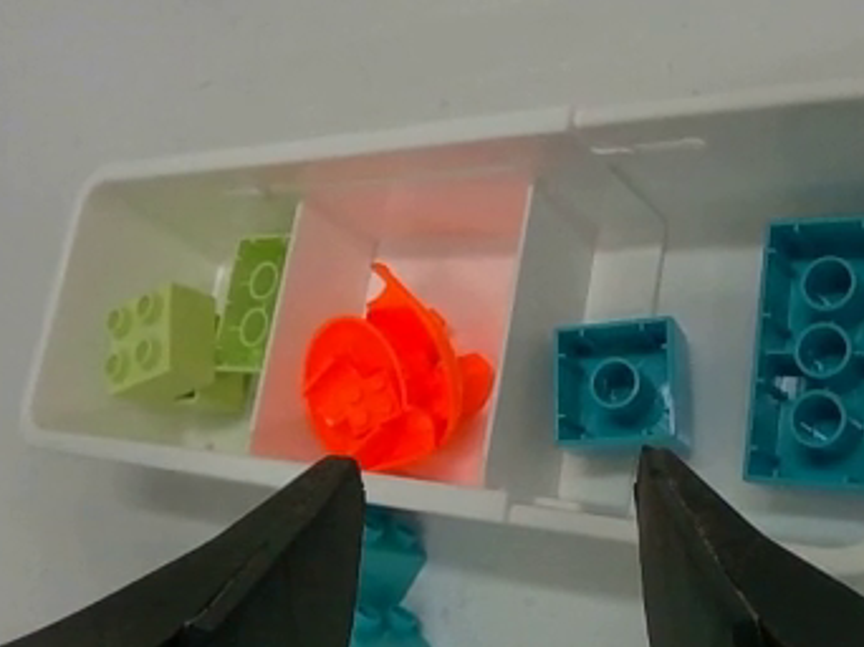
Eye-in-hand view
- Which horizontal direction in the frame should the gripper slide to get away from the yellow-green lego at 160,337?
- right
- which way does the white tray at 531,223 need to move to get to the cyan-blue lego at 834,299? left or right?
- right
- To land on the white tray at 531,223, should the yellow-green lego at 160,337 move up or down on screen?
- up
